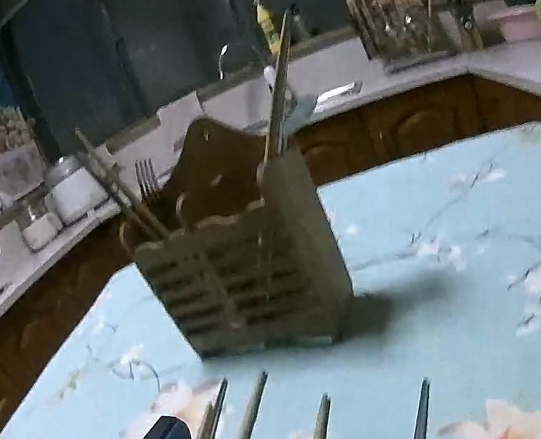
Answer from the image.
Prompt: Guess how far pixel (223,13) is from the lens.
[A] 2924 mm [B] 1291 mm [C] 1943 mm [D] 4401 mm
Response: C

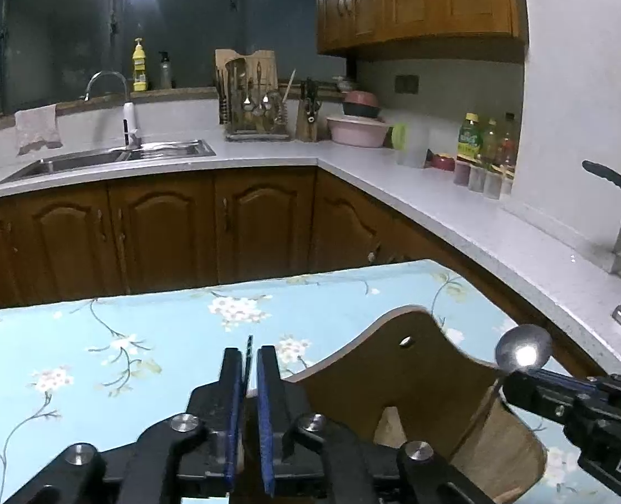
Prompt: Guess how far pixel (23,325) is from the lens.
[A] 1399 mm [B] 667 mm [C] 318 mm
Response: C

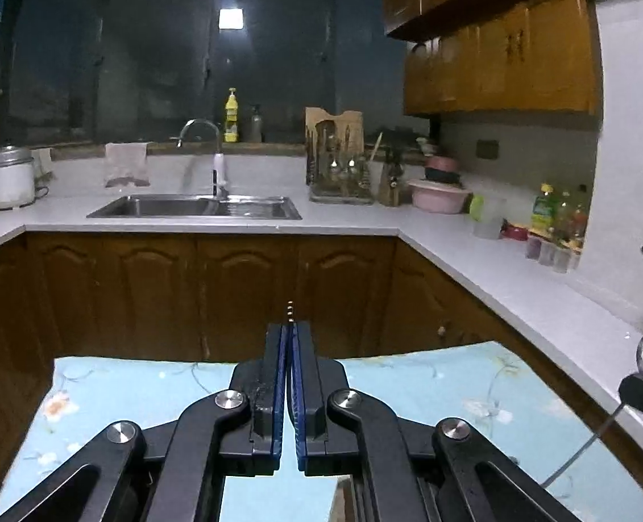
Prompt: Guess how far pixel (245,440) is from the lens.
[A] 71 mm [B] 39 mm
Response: A

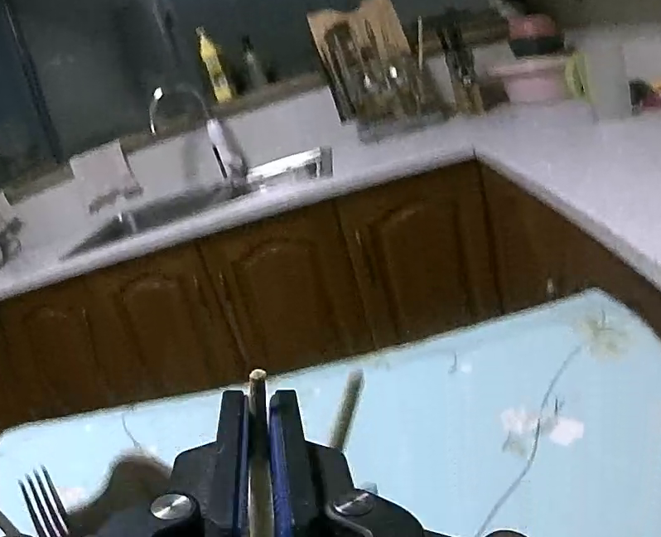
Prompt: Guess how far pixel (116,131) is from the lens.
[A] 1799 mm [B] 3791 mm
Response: A

